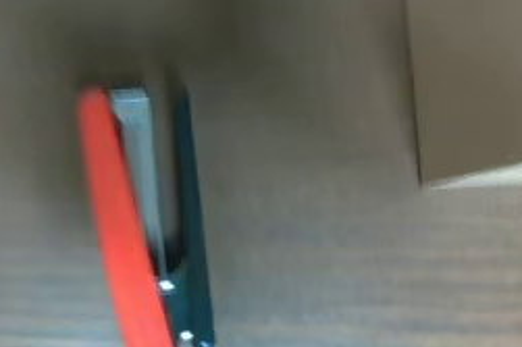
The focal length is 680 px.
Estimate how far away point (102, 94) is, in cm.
23.5
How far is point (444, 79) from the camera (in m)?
0.218
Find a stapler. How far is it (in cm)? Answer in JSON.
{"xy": [134, 117], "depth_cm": 24.2}
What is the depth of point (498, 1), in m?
0.177
